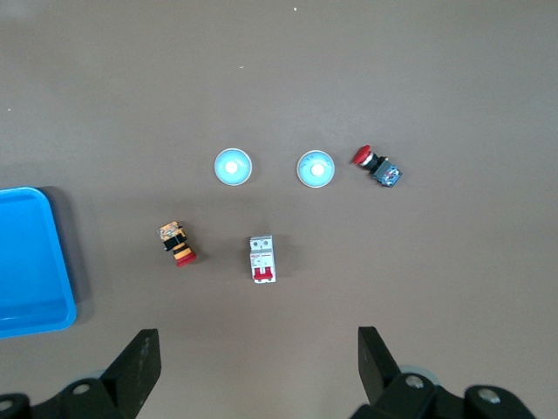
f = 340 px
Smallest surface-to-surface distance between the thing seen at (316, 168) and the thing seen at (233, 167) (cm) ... 8
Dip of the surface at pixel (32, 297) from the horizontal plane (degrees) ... 1
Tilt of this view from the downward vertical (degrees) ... 9
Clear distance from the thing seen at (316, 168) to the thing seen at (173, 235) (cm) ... 22
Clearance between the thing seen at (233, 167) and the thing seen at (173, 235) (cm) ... 11
